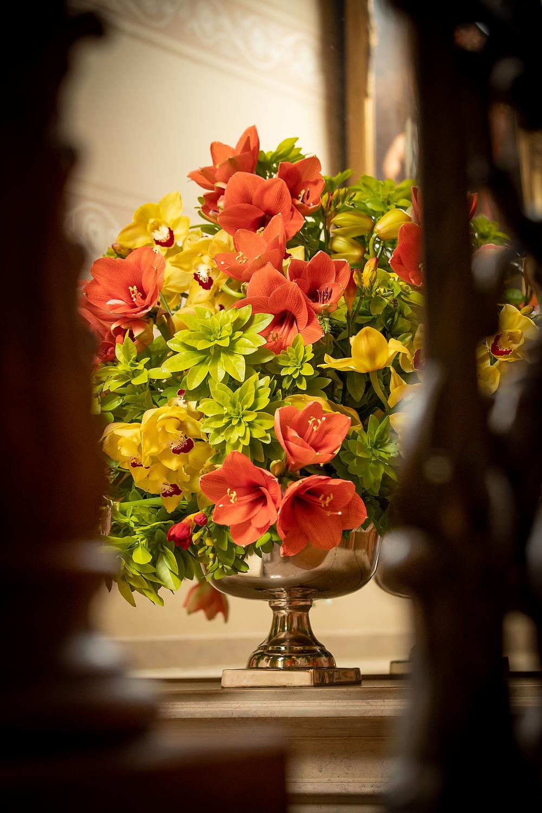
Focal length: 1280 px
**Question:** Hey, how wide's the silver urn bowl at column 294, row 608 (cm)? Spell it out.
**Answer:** Twenty-four centimetres

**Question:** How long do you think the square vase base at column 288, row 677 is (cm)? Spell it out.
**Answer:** Twenty centimetres

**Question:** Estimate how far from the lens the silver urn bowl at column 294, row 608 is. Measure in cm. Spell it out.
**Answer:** Two hundred one centimetres

